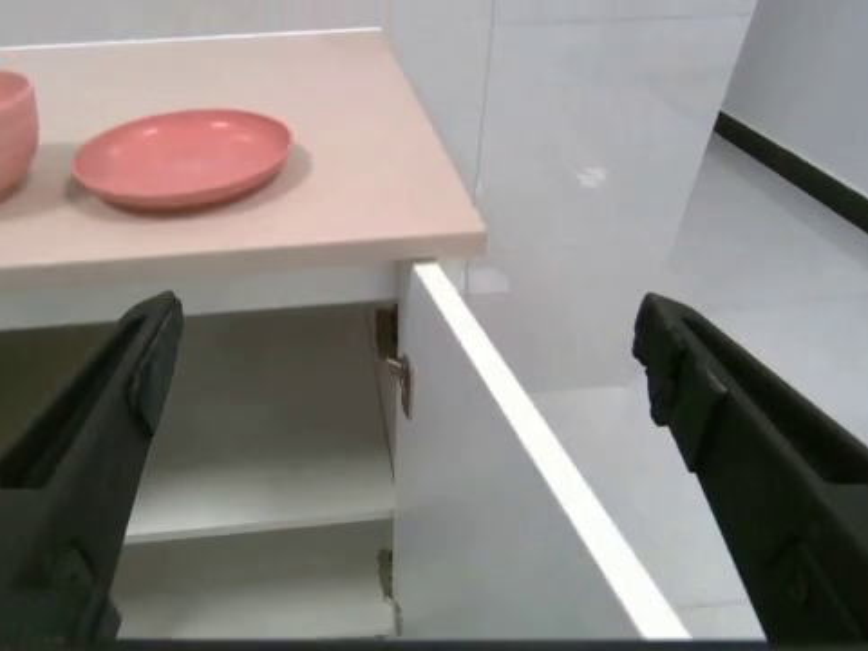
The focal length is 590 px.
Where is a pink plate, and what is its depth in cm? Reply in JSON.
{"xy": [183, 160], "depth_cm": 48.6}
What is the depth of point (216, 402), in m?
0.75
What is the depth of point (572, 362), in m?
1.29
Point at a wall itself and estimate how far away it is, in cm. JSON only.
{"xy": [841, 89], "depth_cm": 158.8}
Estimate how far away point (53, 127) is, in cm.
55.4
